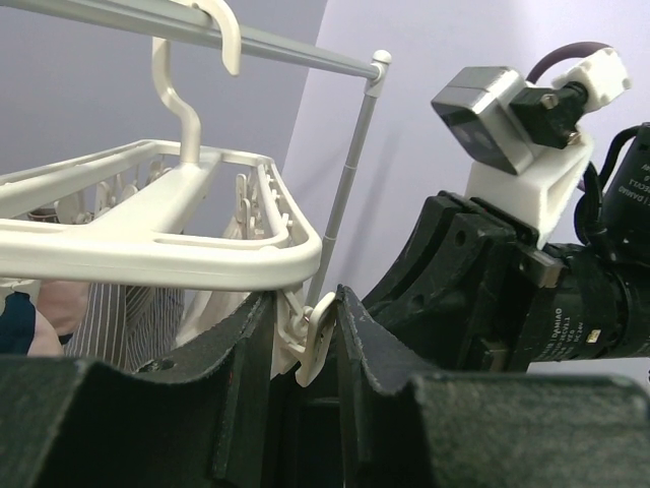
Operator: Work out how far the point at (631, 338) is from the camera's viewpoint. Give it in cm. Tell me briefly.
Robot: Somewhere near 19 cm.
Operator: I want to know how far the point at (158, 90) is from the camera. Give it in cm. Tell me briefly.
Robot: It's roughly 26 cm from the lens.
Operator: I'd like the distance from the camera to the point at (632, 194). Give it in cm. Tell me briefly.
Robot: The depth is 19 cm.
Operator: Work out how far the small white clip at (317, 341) is from the camera's viewpoint. Give it in cm. Tell me briefly.
Robot: The camera is 15 cm from the small white clip at (317, 341).
Operator: Does the gap between the lens and the point at (323, 145) exceed 200 cm? True or false?
Robot: False.
